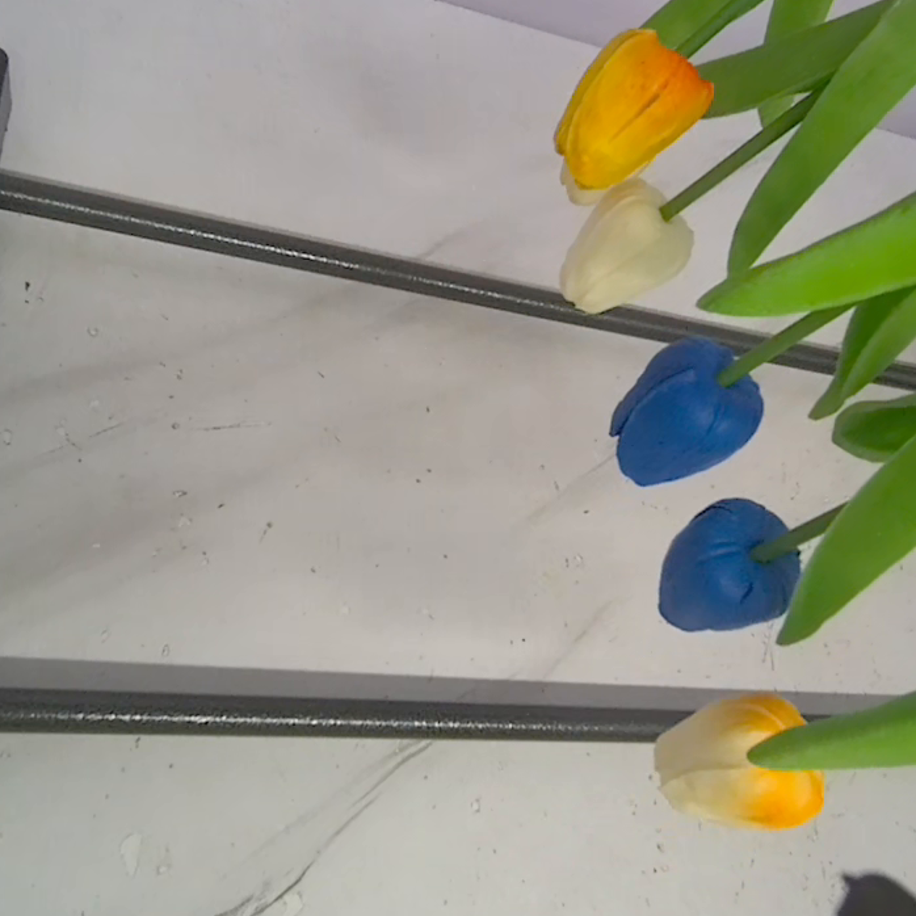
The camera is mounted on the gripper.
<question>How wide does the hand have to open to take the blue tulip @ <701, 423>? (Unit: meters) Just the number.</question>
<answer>0.037</answer>
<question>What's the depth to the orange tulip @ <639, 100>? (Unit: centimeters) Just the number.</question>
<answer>23.6</answer>
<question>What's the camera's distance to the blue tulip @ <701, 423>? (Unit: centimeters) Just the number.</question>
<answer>25.5</answer>
